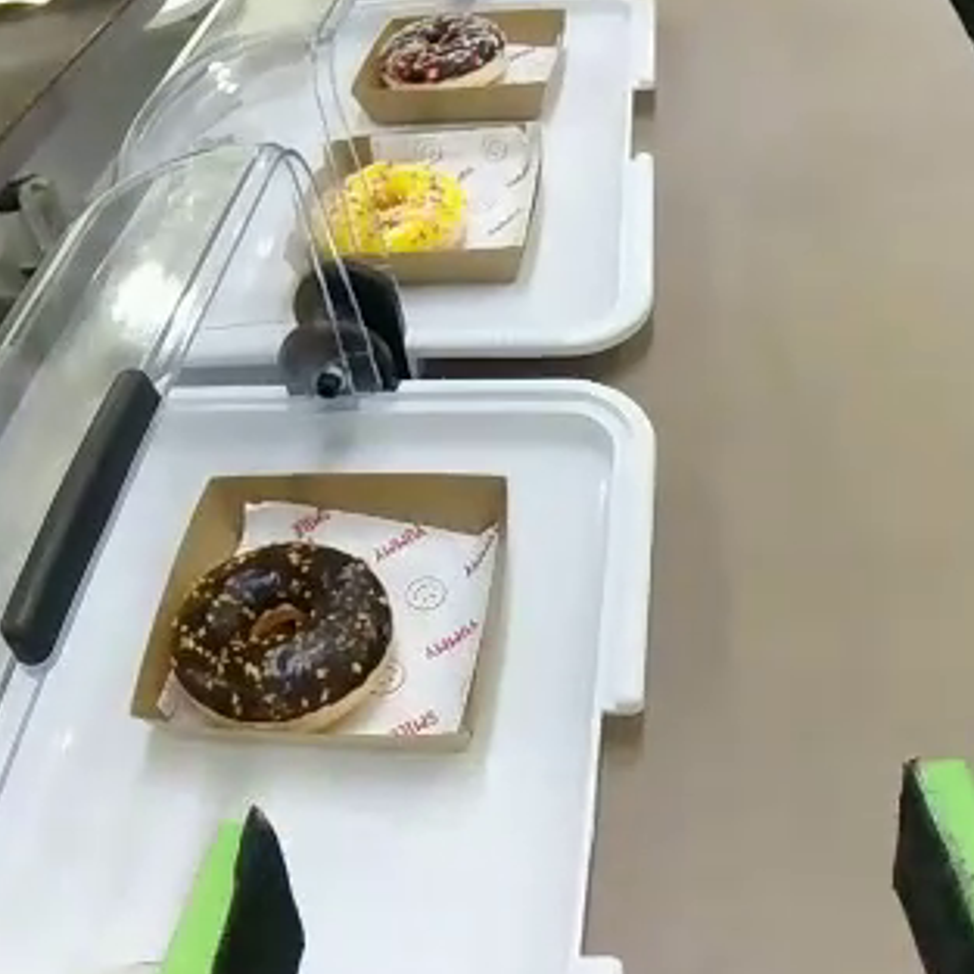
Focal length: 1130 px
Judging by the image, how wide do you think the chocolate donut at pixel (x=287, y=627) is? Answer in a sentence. The width of the chocolate donut at pixel (x=287, y=627) is 9 cm.
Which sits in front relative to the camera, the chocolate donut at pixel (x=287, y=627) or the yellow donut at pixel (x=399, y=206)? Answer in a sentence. Between the chocolate donut at pixel (x=287, y=627) and the yellow donut at pixel (x=399, y=206), the lens is nearest to the chocolate donut.
